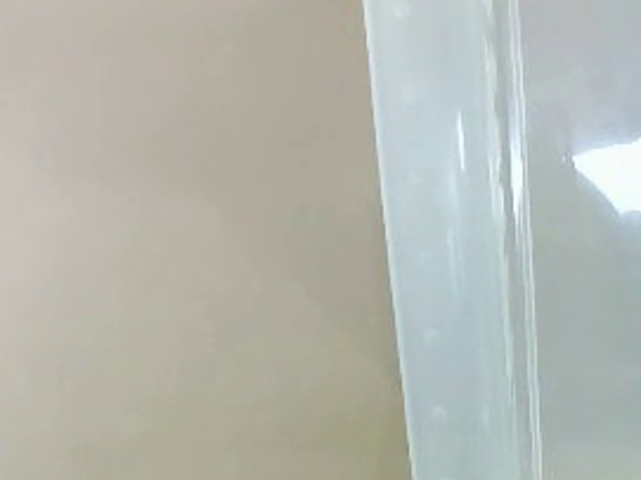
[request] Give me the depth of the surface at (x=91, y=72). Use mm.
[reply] The distance between the lens and the surface at (x=91, y=72) is 224 millimetres.
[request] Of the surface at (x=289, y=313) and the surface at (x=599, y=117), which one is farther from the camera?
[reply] Depth comparison of the surface at (x=599, y=117) and the surface at (x=289, y=313): the farther is the surface at (x=289, y=313).
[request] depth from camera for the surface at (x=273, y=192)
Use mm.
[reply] The surface at (x=273, y=192) sits 219 millimetres from the camera.
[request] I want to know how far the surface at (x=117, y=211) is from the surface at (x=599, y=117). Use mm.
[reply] The direct distance between the surface at (x=117, y=211) and the surface at (x=599, y=117) works out to 128 millimetres.
